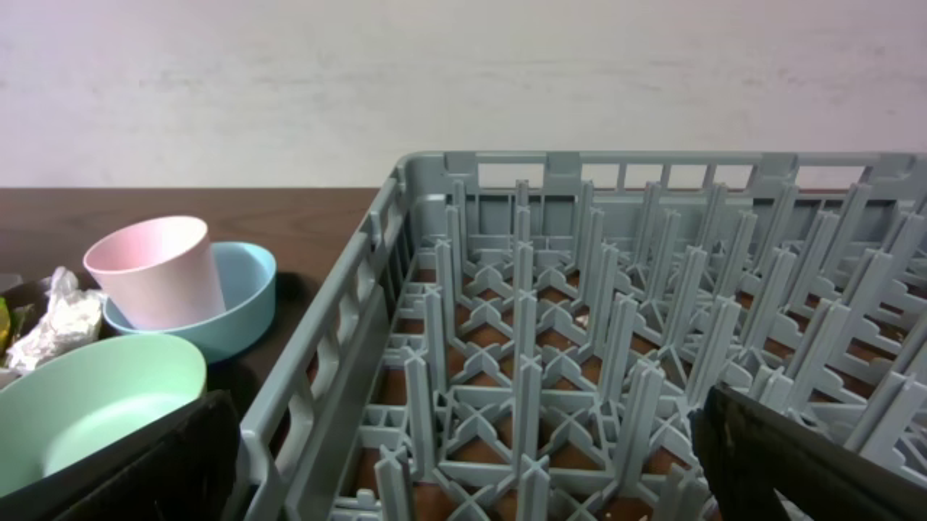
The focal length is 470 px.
As pictured, is the small light-blue bowl located at column 223, row 335 to the right or the left of the gripper fingers?
Answer: left
Must the gripper travel right to line up horizontally with the white tissue located at column 65, row 330, which stays where it is? Yes or no?
Answer: no
